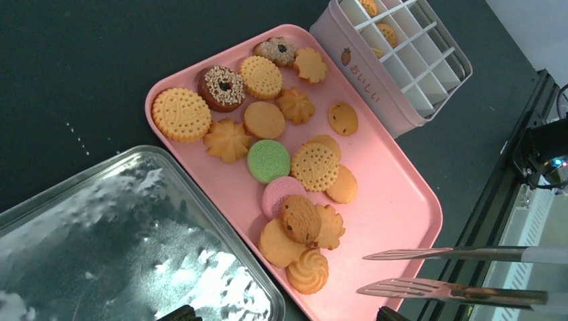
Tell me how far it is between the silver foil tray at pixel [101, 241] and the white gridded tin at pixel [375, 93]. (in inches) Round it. roughly 12 in
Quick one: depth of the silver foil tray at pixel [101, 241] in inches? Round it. roughly 8 in
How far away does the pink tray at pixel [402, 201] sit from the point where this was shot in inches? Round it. roughly 14 in
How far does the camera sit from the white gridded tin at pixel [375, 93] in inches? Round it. roughly 13 in
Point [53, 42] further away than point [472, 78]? no
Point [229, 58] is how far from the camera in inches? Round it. roughly 12 in
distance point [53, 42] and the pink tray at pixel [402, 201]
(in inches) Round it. roughly 15 in
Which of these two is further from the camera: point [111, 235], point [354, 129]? point [354, 129]
